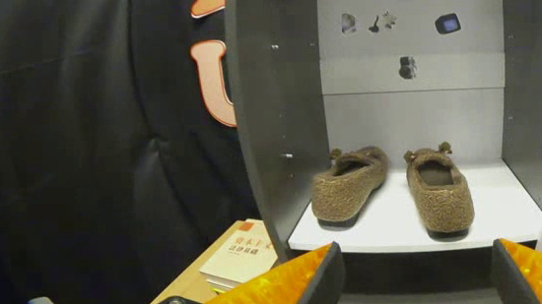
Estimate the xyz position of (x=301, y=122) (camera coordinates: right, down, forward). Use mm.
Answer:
(45, -50, 481)

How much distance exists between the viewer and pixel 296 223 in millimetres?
437

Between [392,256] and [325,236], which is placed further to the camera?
[392,256]

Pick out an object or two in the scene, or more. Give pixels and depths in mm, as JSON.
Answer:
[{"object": "shoe cabinet", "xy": [272, 72], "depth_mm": 396}, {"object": "white shelf", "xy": [508, 210], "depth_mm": 337}, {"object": "book", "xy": [237, 254], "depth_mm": 688}]

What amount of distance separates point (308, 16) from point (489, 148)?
1.422ft

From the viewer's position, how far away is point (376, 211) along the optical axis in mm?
429

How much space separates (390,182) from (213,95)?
24.11 inches

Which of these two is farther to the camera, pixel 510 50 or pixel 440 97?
pixel 440 97

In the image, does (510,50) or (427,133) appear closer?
(510,50)

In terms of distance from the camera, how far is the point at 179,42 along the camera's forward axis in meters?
0.934

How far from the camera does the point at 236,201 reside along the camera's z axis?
105.1 centimetres

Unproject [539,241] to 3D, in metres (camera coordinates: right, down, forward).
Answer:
(0.291, 0.137, 0.267)

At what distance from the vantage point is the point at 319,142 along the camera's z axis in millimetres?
553

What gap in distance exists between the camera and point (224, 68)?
2.886 ft

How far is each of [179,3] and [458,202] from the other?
972mm

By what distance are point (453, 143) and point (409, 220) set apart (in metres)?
0.242

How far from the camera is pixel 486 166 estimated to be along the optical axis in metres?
0.471

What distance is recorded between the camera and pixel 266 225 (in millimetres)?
393
